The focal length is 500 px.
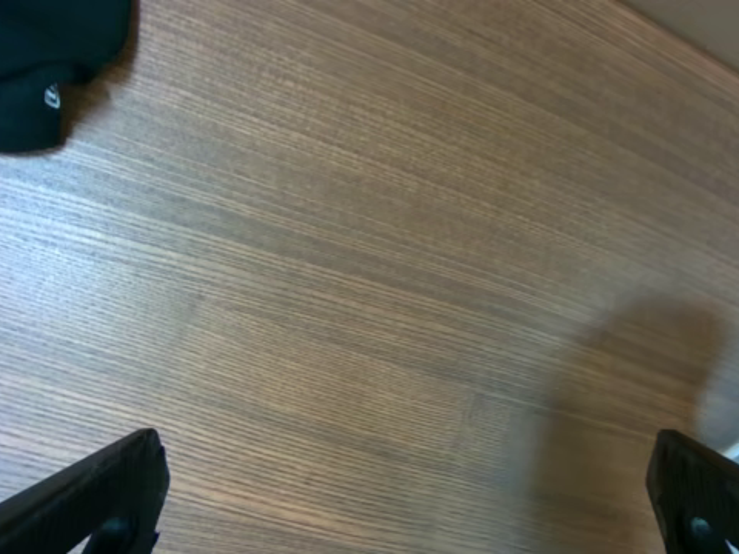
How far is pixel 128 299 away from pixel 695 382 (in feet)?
1.174

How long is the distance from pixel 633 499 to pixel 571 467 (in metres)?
0.053

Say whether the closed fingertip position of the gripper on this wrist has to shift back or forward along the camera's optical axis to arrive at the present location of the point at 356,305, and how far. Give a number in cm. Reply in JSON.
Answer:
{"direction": "forward", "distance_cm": 19.0}

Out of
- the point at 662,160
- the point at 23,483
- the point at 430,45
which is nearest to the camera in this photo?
the point at 23,483

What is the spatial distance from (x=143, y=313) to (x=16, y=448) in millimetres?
83

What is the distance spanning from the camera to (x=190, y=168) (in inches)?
10.72

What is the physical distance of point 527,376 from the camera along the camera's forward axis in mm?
302

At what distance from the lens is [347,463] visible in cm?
27.8

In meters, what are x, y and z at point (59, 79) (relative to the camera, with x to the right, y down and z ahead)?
(-0.143, -0.092, 0.243)

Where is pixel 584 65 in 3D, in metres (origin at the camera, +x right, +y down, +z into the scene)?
(0.144, -0.142, 0.323)

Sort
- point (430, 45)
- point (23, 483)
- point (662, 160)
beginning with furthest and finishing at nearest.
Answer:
point (662, 160) > point (430, 45) > point (23, 483)

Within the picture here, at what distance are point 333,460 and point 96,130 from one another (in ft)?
0.697

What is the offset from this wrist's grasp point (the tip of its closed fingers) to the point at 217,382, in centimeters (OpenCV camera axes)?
(-8.6, 2.1, 17.3)

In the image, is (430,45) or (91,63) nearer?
(91,63)

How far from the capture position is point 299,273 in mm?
280

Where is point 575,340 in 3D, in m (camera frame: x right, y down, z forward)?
(0.132, 0.041, 0.310)

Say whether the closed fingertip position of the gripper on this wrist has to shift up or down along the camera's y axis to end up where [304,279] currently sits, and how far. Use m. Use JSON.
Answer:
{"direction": "up", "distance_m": 0.033}

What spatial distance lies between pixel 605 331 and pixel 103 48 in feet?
1.072

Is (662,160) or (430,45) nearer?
(430,45)

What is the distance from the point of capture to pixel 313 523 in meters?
0.272

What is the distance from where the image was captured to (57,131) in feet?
0.840

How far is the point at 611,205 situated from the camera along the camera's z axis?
32.1cm

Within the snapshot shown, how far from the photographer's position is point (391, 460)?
0.283 m

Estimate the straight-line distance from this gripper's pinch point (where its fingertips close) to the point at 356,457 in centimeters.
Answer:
19.6

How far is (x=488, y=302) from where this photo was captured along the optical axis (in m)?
0.300

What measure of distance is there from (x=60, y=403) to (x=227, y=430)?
7.9cm

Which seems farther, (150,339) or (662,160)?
(662,160)
